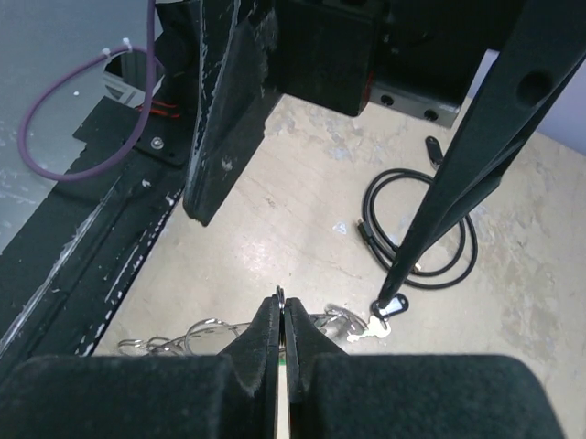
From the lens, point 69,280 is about 358 millimeters away.
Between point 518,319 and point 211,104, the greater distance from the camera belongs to point 518,319.
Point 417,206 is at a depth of 521 millimeters.
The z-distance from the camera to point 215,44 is 135 millimeters.
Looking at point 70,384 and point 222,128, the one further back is point 222,128.
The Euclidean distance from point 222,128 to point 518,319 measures 484 millimeters.
